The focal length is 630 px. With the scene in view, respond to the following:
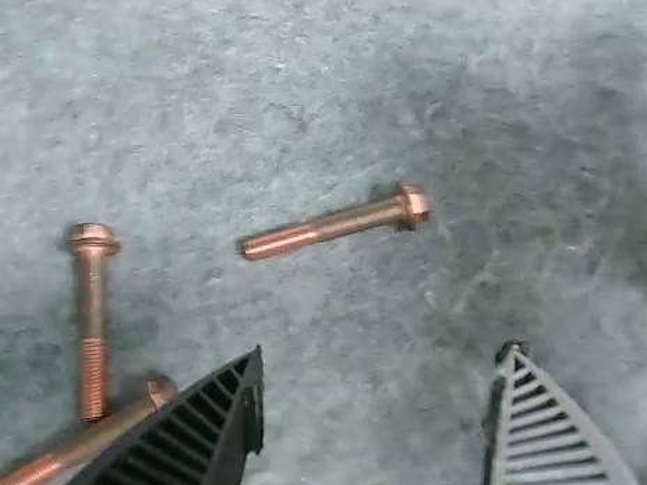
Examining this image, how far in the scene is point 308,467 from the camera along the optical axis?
0.23 m

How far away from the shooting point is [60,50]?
285 millimetres

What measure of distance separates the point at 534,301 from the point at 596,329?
25 mm

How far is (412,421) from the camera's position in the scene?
0.23 metres

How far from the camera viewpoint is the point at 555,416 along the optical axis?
99mm

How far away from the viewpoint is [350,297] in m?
0.25

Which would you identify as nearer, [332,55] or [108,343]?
[108,343]

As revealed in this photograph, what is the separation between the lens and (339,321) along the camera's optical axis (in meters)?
0.24

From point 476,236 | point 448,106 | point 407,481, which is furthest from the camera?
point 448,106

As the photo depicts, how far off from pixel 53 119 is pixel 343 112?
0.13 metres

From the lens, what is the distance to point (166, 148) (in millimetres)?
269

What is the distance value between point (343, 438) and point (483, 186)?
117 mm

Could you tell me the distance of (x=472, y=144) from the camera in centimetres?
27.2

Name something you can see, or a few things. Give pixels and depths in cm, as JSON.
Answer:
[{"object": "copper bolt", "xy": [336, 225], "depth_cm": 25.1}]

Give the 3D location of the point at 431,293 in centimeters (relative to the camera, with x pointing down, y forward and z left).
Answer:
(2.0, 24.8, -4.2)

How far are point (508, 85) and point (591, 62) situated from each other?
40 mm

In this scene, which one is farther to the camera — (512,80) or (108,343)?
(512,80)

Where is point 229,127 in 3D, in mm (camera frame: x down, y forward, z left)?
(-50, 273, 41)
